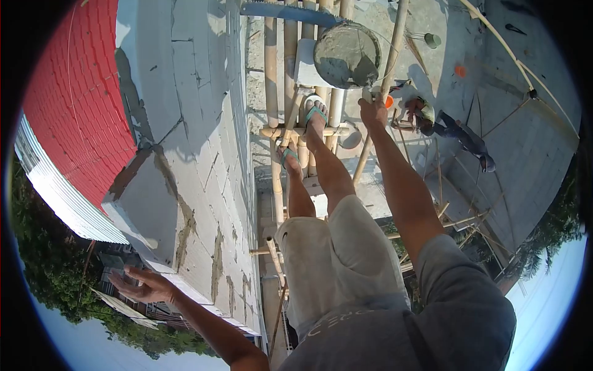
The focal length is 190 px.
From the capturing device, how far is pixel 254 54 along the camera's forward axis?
1.73m

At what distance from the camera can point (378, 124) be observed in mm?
438

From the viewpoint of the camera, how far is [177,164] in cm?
48.4

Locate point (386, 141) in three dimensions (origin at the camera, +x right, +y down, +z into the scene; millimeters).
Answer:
(202, -112, 414)

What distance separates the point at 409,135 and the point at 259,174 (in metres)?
2.56

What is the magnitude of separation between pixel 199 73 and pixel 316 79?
488mm

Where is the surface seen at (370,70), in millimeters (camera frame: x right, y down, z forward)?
(228, -387, 508)

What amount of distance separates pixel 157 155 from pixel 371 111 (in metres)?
0.57

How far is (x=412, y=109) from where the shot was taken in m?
2.18

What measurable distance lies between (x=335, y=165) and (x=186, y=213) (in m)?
0.54

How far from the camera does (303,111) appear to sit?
82.7 cm

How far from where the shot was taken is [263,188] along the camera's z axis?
2996mm

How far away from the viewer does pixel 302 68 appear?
24.35 inches

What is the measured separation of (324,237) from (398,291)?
11.60 inches

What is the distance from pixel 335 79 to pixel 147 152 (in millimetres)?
592

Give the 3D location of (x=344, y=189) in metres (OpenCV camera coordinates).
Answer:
(0.141, 0.003, 0.616)

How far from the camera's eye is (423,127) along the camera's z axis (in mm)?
2271

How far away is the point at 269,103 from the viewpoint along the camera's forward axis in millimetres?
797
